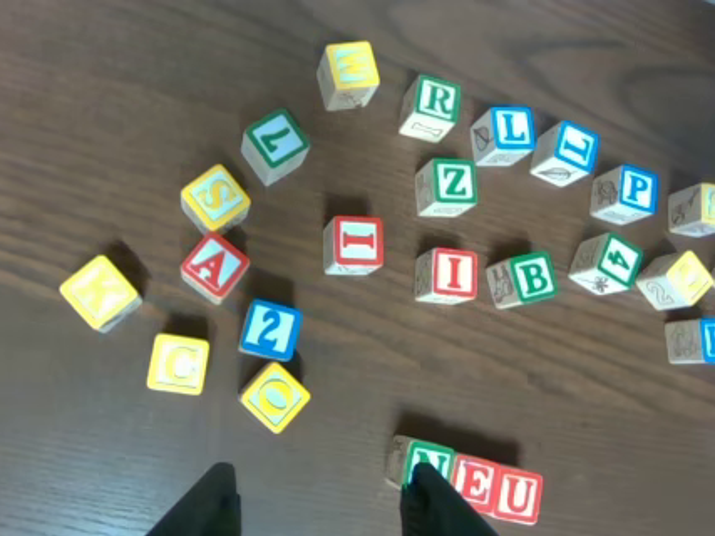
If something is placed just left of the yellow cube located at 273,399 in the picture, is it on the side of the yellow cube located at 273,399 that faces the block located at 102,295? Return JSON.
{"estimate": "yes"}
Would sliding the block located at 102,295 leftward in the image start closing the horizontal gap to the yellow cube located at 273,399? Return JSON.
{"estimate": "no"}
